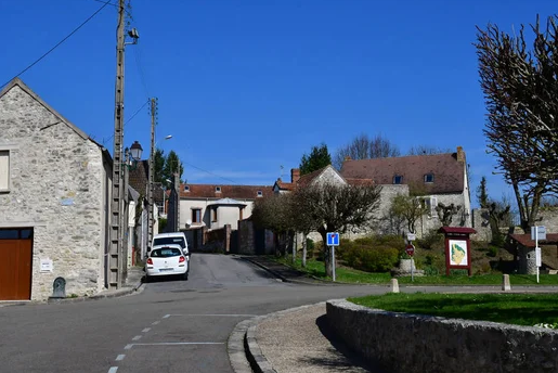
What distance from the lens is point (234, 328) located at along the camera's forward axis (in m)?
14.5

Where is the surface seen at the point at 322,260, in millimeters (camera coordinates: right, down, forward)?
(2857, 4895, 44284)

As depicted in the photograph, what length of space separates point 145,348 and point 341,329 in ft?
11.4

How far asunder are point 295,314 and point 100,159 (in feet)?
37.5

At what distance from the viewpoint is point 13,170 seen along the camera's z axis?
2394cm

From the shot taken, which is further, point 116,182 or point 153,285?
point 153,285

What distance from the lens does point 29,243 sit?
24.0 meters

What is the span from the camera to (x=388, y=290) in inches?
995

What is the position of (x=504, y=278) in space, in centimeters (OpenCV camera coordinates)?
(851, 346, 2545)

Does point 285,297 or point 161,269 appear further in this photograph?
point 161,269

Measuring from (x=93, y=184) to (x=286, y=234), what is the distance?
23.3 m

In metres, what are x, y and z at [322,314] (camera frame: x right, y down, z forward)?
(0.99, 2.94, 15.34)

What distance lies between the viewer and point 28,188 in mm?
23942

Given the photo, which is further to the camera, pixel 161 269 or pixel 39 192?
pixel 161 269

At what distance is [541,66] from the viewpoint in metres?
8.45

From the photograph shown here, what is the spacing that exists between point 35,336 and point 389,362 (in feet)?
24.7

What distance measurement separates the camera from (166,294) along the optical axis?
2426 cm

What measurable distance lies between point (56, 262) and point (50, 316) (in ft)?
23.0

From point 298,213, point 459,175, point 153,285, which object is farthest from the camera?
point 459,175

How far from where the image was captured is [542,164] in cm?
844

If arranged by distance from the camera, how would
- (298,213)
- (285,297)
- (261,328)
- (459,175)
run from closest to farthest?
(261,328), (285,297), (298,213), (459,175)

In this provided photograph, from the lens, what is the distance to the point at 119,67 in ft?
83.1

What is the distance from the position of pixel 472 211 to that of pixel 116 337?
142 feet
